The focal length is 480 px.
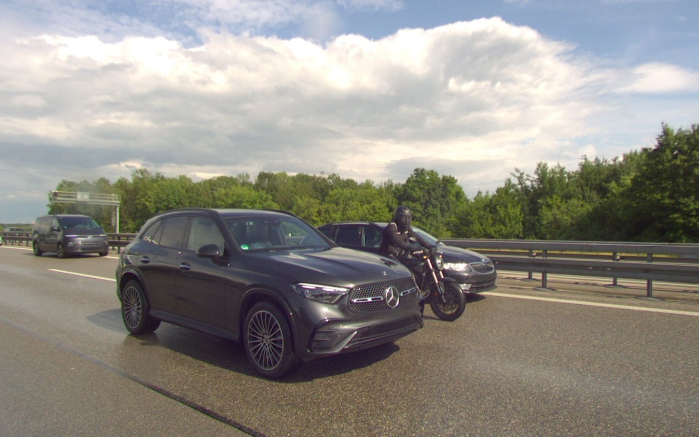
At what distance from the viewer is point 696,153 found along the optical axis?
92.6 ft

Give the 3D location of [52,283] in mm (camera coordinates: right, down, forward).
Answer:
(-7759, 1641, 12672)

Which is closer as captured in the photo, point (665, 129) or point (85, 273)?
point (85, 273)

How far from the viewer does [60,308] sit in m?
8.58

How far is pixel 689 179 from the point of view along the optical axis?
32388mm

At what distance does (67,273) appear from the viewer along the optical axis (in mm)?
15487

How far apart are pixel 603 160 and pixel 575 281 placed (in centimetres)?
5740

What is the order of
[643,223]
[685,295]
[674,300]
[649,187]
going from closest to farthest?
[674,300], [685,295], [649,187], [643,223]

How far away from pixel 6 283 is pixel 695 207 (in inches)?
1311

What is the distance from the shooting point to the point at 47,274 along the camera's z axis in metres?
15.2

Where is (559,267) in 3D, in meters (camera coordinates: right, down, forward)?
(4.39, 0.99, 10.02)

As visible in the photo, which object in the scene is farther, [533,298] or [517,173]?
[517,173]

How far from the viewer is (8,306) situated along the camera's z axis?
29.4 ft

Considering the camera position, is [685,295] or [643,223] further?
[643,223]

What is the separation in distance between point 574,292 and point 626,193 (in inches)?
1031

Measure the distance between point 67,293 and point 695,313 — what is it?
1193 cm

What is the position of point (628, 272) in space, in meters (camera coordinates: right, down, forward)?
(5.36, 1.00, 9.19)

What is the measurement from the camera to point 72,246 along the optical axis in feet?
70.8

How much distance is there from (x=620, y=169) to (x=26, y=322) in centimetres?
5829

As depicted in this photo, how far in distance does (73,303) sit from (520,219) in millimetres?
49734

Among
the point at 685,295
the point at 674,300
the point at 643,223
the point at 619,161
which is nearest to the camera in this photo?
the point at 674,300

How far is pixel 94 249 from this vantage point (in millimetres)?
22287

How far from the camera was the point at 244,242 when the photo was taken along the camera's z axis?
6.95m
